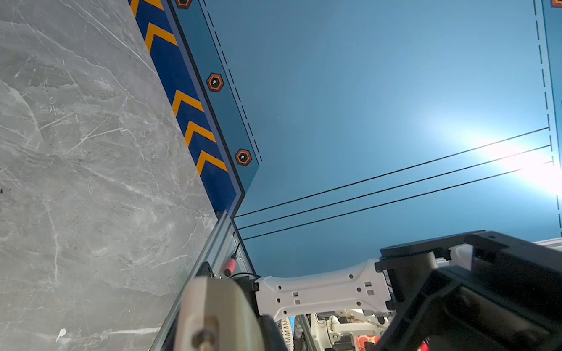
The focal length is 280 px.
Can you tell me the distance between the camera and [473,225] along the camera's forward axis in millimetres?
793

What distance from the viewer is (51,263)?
0.907 ft

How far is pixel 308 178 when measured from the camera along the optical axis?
2.537ft

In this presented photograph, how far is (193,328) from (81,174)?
1.247 feet

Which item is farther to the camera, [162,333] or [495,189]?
[495,189]

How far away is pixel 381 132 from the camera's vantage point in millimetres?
727

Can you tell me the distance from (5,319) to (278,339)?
0.304 metres

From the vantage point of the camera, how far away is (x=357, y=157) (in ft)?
2.458

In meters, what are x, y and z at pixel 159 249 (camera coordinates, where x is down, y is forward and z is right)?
(0.123, 0.470, -0.218)

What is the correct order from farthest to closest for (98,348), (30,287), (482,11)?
(482,11), (98,348), (30,287)

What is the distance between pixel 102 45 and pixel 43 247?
35.3 cm

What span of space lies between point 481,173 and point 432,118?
167 mm

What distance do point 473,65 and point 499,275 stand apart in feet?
2.146

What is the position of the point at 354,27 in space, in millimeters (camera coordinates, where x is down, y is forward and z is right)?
(-303, 656, 151)

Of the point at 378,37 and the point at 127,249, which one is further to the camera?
the point at 378,37

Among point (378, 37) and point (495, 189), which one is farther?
point (495, 189)

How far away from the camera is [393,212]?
31.17 inches

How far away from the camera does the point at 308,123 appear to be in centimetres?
72.7

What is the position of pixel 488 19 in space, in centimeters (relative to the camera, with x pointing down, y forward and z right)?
(-28.8, 64.8, 39.7)

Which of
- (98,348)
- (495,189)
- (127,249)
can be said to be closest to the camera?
(98,348)

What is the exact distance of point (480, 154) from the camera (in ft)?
2.412

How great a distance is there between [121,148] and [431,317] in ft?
1.509

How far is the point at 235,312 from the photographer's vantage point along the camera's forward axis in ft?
0.227
